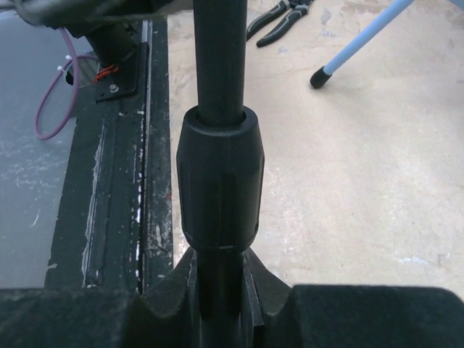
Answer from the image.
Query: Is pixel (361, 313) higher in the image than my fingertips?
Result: No.
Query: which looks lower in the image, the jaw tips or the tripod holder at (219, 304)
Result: The tripod holder at (219, 304).
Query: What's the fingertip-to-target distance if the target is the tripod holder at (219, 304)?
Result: Roughly 3.7 centimeters.
